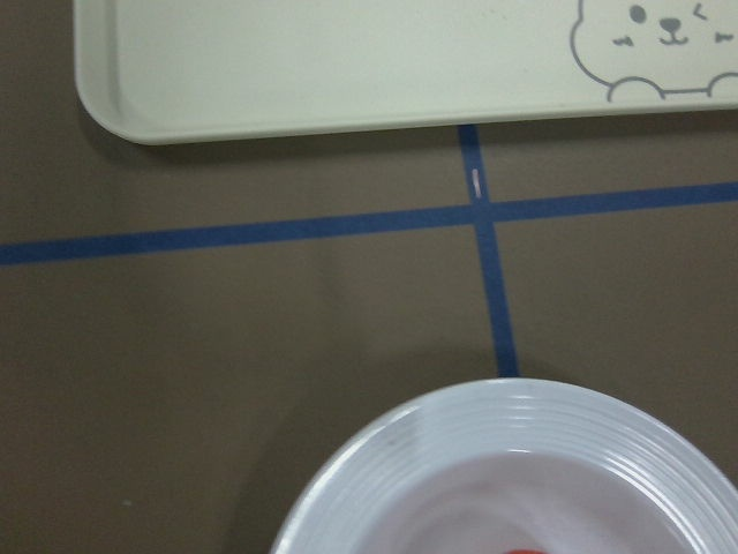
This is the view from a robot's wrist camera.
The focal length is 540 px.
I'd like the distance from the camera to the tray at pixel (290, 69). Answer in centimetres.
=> 27.5 cm
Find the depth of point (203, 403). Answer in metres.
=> 0.244 m
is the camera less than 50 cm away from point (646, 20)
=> yes
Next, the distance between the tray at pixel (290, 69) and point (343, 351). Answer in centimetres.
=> 14.6 cm
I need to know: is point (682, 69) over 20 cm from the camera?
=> yes
